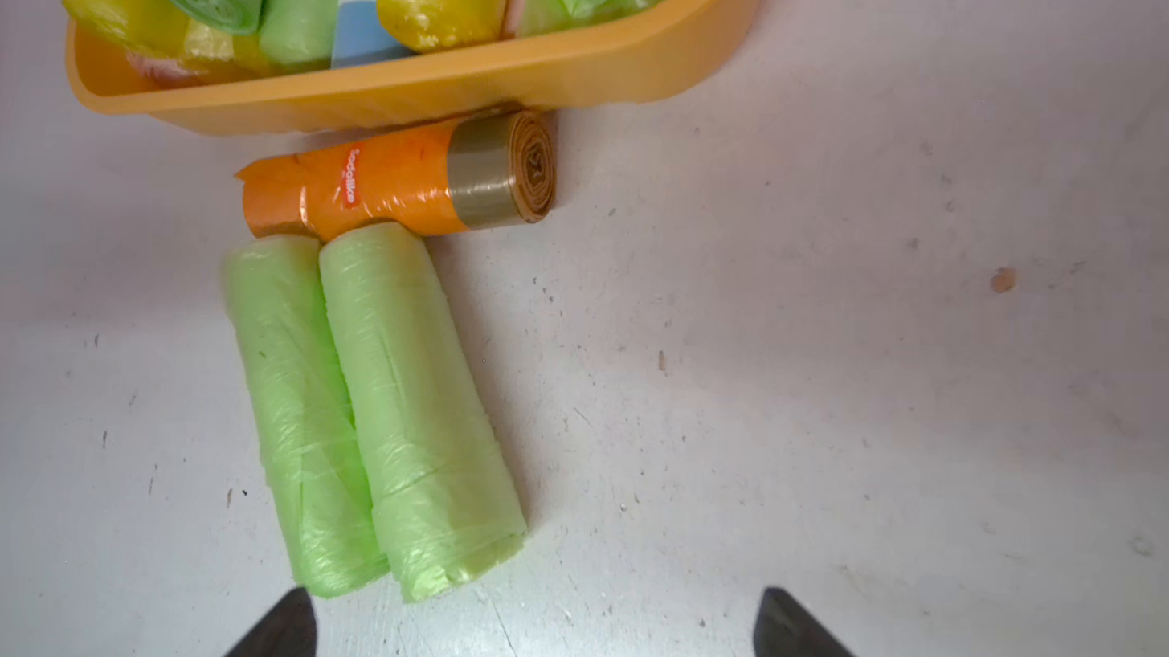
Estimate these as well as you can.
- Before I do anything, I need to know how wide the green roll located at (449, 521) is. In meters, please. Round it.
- Probably around 0.05 m.
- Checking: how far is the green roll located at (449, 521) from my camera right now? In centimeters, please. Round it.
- It's about 20 cm away.
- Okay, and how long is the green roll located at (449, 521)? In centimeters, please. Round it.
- It comes to about 14 cm.
